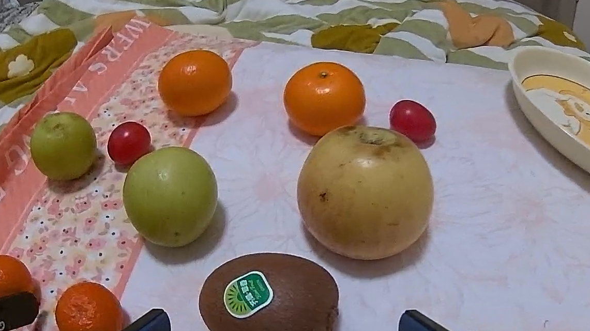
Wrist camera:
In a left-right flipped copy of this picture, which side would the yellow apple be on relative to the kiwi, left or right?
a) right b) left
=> b)
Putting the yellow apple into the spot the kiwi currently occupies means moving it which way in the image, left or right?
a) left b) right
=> a)
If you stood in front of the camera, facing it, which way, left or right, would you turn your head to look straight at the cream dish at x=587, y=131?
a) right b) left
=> b)
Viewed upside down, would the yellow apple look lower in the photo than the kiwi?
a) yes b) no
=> a)
